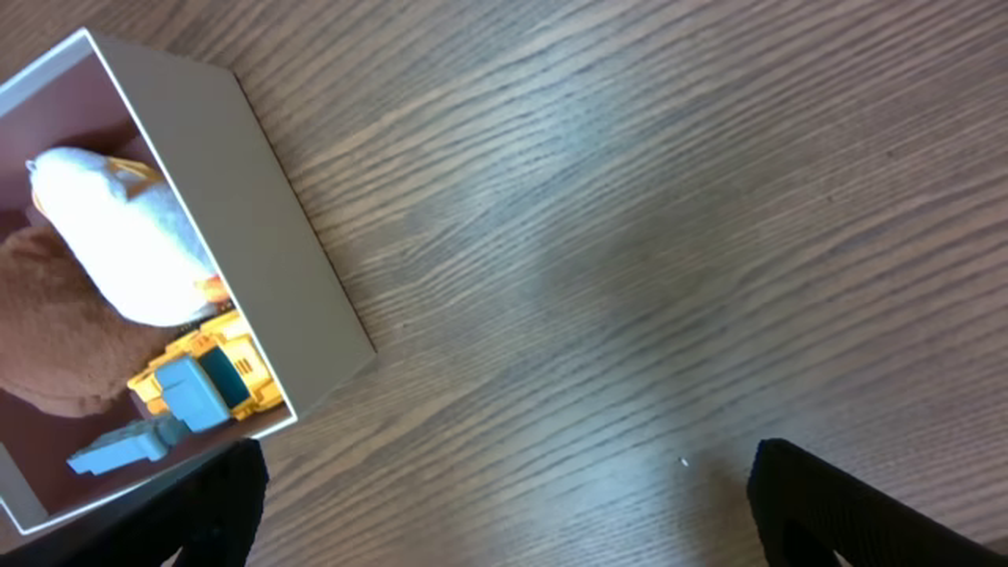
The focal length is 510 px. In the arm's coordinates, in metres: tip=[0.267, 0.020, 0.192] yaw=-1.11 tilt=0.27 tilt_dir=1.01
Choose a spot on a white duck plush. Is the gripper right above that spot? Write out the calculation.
White duck plush: pixel (106, 202)
Going straight down, the gripper lands at: (552, 273)
Offset right in the picture: about -0.223 m
Offset up in the picture: about 0.041 m
Picture right, in the arm's axes = (cos(yaw), sin(yaw)) = (cos(-1.11), sin(-1.11)) = (0.445, -0.896)
Picture up, in the arm's axes = (-sin(yaw), cos(yaw)) = (0.896, 0.445)
Move = offset right * picture right + offset up * picture up = -0.223 * (0.445, -0.896) + 0.041 * (0.896, 0.445) = (-0.062, 0.218) m
Target = tip + move = (0.267, 0.020) + (-0.062, 0.218) = (0.205, 0.238) m
Distance to move = sqrt((-0.062)^2 + 0.218^2) = 0.227 m
Lined up (within 0.02 m)? 0.227 >= 0.02, so no
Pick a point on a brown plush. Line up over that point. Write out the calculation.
Brown plush: pixel (74, 348)
Going straight down, the gripper lands at: (552, 273)
Offset right in the picture: about -0.248 m
Offset up in the picture: about -0.036 m
Picture right, in the arm's axes = (cos(yaw), sin(yaw)) = (cos(-1.11), sin(-1.11)) = (0.445, -0.896)
Picture up, in the arm's axes = (-sin(yaw), cos(yaw)) = (0.896, 0.445)
Move = offset right * picture right + offset up * picture up = -0.248 * (0.445, -0.896) + (-0.036) * (0.896, 0.445) = (-0.143, 0.206) m
Target = tip + move = (0.267, 0.020) + (-0.143, 0.206) = (0.124, 0.226) m
Distance to move = sqrt((-0.143)^2 + 0.206^2) = 0.251 m
Lined up before the move (within 0.02 m)? 0.251 >= 0.02, so no
